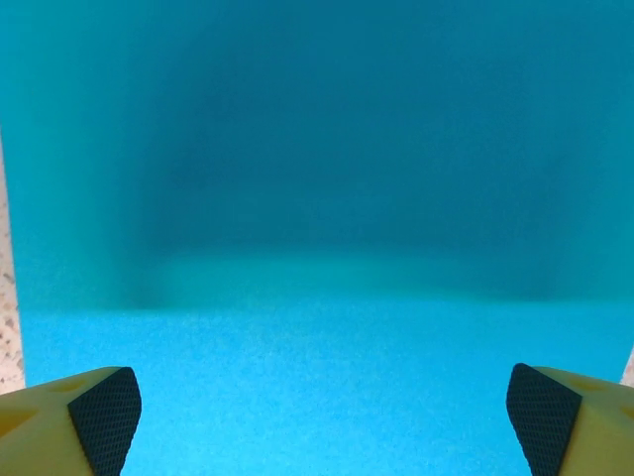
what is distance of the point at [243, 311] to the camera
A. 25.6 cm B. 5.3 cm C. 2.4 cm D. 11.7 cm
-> D.
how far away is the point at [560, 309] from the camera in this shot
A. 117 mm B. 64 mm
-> A.
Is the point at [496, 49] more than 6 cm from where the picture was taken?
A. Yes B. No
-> A.
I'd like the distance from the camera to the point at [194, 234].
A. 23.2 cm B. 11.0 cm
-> B.
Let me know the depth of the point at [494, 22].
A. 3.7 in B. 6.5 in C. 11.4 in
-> A.
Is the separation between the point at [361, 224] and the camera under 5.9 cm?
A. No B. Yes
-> A.
